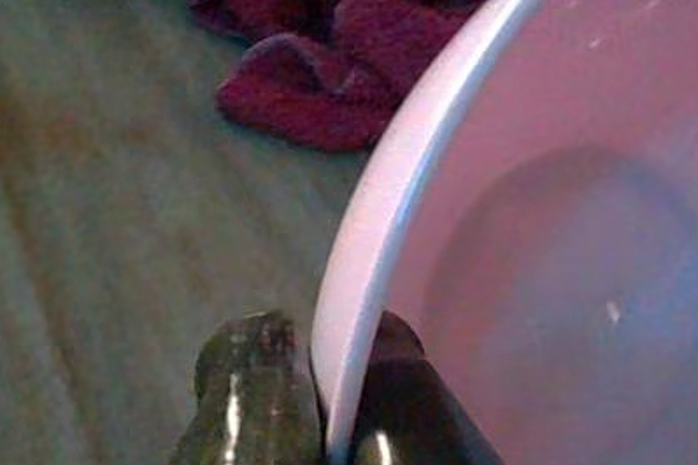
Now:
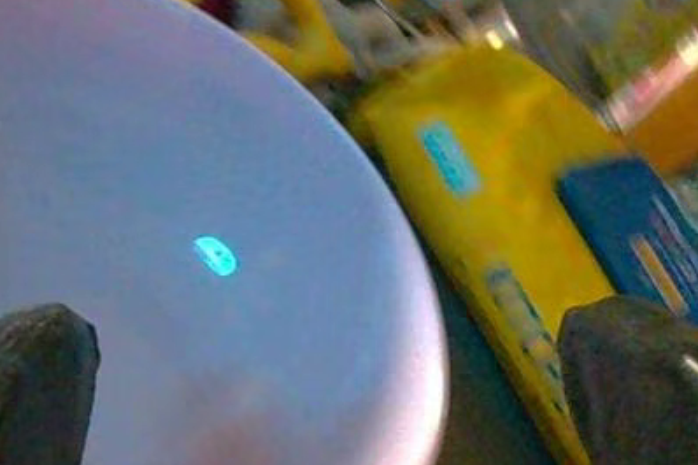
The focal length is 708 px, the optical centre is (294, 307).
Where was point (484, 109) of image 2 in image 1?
out of view
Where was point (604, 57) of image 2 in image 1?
out of view
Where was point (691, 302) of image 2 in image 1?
out of view
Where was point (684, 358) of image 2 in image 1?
on the gripper
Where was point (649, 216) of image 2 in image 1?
out of view
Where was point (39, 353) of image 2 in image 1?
on the gripper
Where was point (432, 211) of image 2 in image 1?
out of view
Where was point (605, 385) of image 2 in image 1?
on the gripper
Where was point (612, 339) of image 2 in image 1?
on the gripper
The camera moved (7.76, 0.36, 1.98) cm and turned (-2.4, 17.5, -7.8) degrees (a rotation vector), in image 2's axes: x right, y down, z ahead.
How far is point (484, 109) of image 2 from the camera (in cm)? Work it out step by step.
Match in image 1: out of view, so can't triangulate
Depth by eye ≈ 24.2 cm
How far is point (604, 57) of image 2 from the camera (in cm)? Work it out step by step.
Match in image 1: out of view, so can't triangulate
Depth by eye ≈ 49.8 cm
